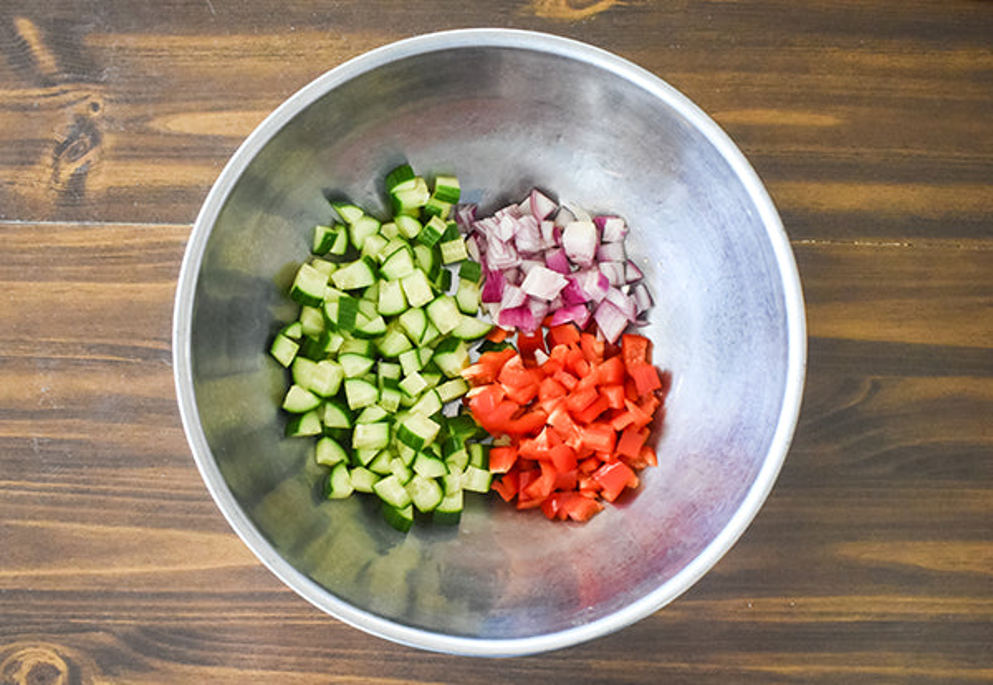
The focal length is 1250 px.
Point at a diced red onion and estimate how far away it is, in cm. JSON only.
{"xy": [555, 267], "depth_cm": 61.2}
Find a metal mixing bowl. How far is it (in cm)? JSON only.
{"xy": [497, 164], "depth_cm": 60.6}
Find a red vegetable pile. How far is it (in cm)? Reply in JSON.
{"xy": [566, 417], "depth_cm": 58.6}
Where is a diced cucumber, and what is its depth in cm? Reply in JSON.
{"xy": [386, 353], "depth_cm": 59.6}
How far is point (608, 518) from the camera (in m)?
0.594
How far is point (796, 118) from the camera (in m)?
0.637
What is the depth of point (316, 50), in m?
0.625
